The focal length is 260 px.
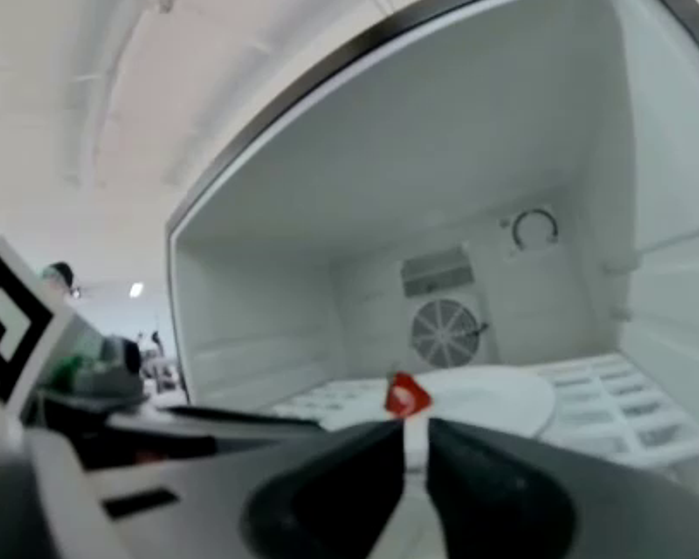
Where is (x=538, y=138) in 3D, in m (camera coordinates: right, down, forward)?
(0.122, -0.101, 0.135)

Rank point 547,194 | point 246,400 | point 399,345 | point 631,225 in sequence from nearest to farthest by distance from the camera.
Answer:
point 631,225
point 547,194
point 246,400
point 399,345

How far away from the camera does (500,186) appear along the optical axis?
0.663 ft

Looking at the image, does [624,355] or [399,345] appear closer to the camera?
[624,355]

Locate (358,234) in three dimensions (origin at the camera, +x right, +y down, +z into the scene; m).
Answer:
(0.009, -0.052, 0.297)

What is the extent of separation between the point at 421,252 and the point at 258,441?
25.6 cm

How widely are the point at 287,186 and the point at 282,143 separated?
0.150ft

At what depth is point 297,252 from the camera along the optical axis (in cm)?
33.2

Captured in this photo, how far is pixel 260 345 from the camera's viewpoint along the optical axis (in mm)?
291

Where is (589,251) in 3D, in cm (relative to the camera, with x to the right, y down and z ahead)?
(21.5, -3.0, 17.1)

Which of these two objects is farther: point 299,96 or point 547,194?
point 547,194

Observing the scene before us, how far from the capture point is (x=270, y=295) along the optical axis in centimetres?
31.9

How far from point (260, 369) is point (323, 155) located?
0.757 feet

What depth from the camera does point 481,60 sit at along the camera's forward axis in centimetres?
9.0

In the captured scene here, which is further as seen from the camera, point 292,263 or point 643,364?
point 292,263

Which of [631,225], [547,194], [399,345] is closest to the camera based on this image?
[631,225]

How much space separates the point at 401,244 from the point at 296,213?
0.455ft

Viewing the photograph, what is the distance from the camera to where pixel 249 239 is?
0.890 feet

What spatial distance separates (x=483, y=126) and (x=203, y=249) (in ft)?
0.894

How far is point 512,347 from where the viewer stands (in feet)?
0.745

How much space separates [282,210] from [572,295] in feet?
0.931

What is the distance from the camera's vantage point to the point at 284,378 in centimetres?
30.0

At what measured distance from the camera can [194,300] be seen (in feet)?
0.827
